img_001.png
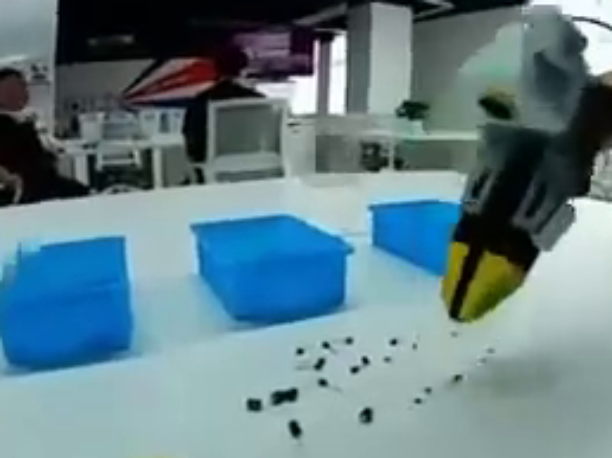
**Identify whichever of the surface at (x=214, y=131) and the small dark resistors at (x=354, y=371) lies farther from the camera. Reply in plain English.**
Seen from the camera, of the surface at (x=214, y=131) and the small dark resistors at (x=354, y=371) the further one is the surface at (x=214, y=131).

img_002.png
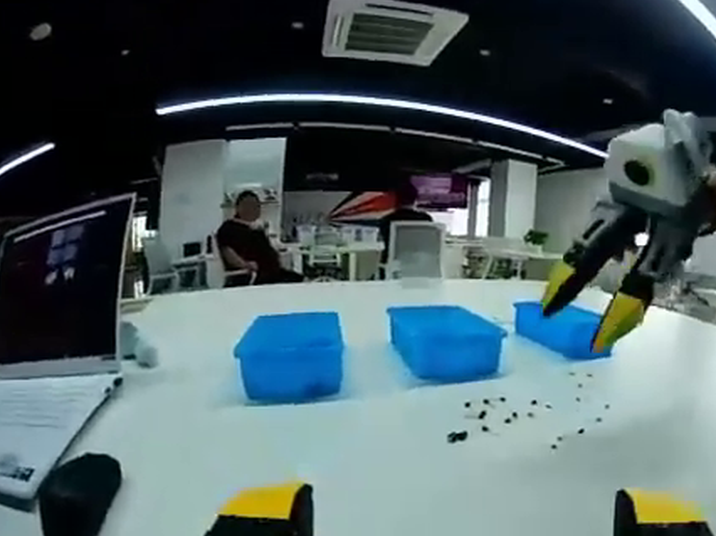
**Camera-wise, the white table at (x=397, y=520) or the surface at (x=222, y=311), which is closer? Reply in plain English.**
Looking at the white table at (x=397, y=520) and the surface at (x=222, y=311), what sits nearer the lens is the white table at (x=397, y=520).

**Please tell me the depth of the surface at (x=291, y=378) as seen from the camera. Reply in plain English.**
The camera's distance to the surface at (x=291, y=378) comes out to 35.6 cm.

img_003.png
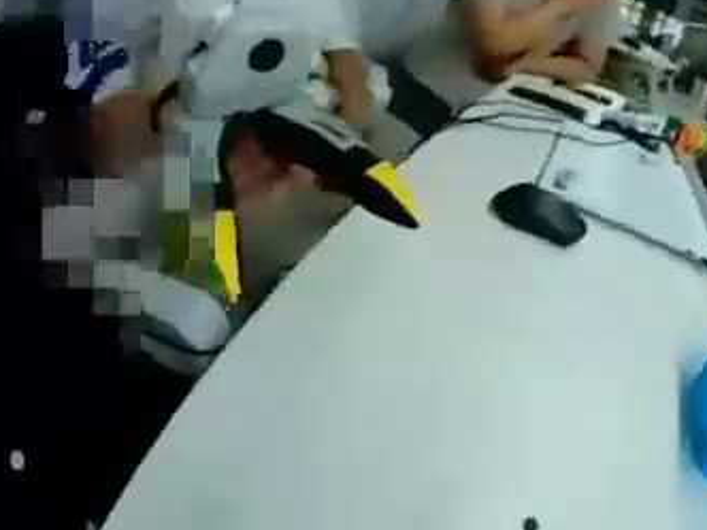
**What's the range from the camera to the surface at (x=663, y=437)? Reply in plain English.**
The camera is separated from the surface at (x=663, y=437) by 24.0 cm.

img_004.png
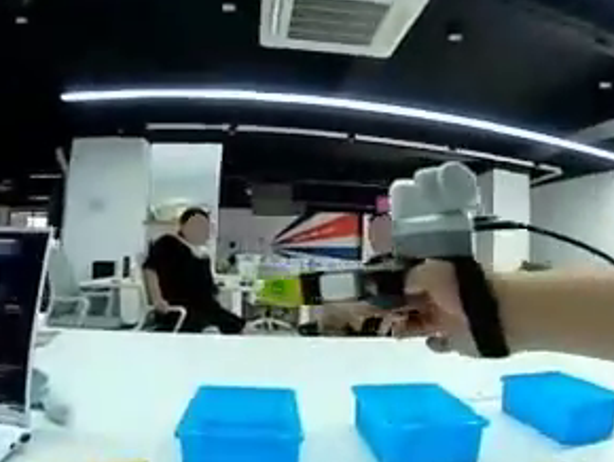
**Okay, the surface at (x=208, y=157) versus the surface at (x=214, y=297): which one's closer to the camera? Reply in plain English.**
Comparing how far the surface at (x=208, y=157) and the surface at (x=214, y=297) are from the camera, the nearer is the surface at (x=214, y=297).

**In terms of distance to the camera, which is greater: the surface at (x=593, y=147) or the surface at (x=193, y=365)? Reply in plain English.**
Comparing the surface at (x=193, y=365) and the surface at (x=593, y=147), the more distant object is the surface at (x=593, y=147).

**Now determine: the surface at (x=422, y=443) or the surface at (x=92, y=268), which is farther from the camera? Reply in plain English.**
Between the surface at (x=422, y=443) and the surface at (x=92, y=268), the greater distance from the camera belongs to the surface at (x=92, y=268).

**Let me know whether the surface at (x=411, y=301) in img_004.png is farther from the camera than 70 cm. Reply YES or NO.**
NO

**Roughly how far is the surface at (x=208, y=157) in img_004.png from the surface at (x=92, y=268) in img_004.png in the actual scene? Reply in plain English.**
Taking depth into account, the surface at (x=208, y=157) in img_004.png and the surface at (x=92, y=268) in img_004.png are 199.1 cm apart.

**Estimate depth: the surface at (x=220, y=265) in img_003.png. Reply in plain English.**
Seen from the camera, the surface at (x=220, y=265) in img_003.png lies at a depth of 21.0 cm.

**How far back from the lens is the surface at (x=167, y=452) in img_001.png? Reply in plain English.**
Seen from the camera, the surface at (x=167, y=452) in img_001.png lies at a depth of 24.8 cm.

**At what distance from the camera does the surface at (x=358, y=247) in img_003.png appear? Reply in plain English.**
The photo places the surface at (x=358, y=247) in img_003.png at a depth of 38.5 cm.

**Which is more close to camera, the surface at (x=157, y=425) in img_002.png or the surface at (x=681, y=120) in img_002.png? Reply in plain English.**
The surface at (x=157, y=425) in img_002.png and the surface at (x=681, y=120) in img_002.png differ in depth, and the closer of them is the surface at (x=681, y=120) in img_002.png.

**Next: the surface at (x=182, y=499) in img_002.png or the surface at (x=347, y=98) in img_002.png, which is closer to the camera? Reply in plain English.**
Looking at the surface at (x=182, y=499) in img_002.png and the surface at (x=347, y=98) in img_002.png, the camera sits closer to the surface at (x=182, y=499) in img_002.png.

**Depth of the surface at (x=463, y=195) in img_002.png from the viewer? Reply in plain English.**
The depth of the surface at (x=463, y=195) in img_002.png is 338.4 cm.

